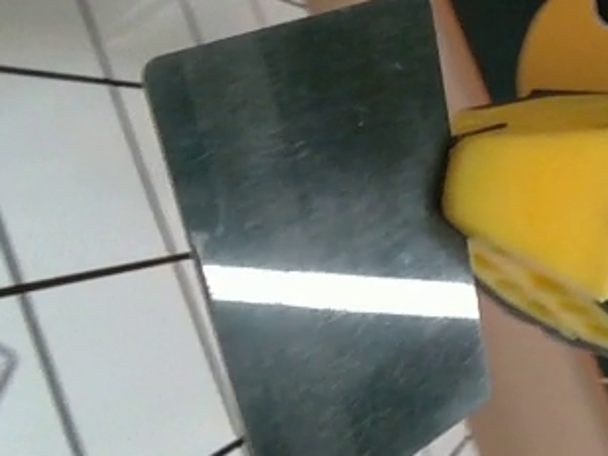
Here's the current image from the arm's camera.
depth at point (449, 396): 15.1 centimeters.
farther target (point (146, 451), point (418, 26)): Point (146, 451).
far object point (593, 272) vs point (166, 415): Point (166, 415).
